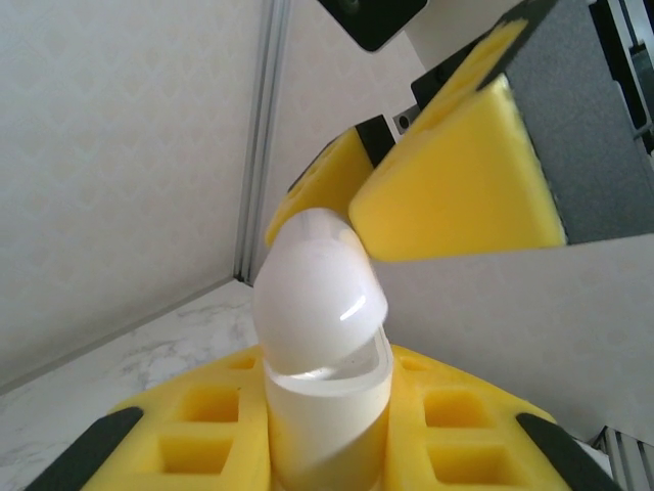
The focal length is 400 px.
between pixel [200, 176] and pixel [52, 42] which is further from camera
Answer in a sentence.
Of the pair pixel [200, 176] and pixel [52, 42], the one farther out is pixel [200, 176].
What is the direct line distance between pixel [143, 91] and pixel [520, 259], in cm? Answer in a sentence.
The estimated distance from pixel [520, 259] to pixel [143, 91] is 61.4 centimeters.
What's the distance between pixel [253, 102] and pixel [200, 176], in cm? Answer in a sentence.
The direct distance between pixel [253, 102] and pixel [200, 176] works out to 17.7 centimeters.
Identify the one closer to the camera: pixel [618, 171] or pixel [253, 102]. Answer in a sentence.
When pixel [618, 171] and pixel [253, 102] are compared by distance to the camera, the closer is pixel [618, 171].
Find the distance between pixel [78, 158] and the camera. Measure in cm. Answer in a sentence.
From where the picture was taken, pixel [78, 158] is about 49.2 centimeters away.
